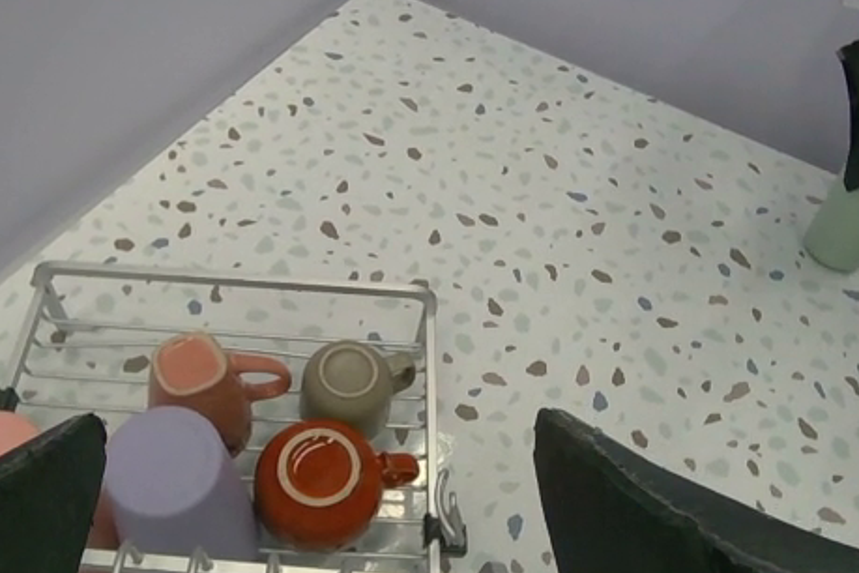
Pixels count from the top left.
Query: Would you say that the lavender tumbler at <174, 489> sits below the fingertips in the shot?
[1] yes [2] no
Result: 1
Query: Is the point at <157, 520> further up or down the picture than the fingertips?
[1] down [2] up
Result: 1
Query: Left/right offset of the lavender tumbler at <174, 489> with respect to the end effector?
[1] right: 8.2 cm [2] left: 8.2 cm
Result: 2
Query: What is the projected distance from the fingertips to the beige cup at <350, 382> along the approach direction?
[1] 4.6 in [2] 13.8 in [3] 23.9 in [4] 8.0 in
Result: 4
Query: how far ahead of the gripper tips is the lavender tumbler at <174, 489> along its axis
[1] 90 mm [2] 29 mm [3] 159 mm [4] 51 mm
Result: 1
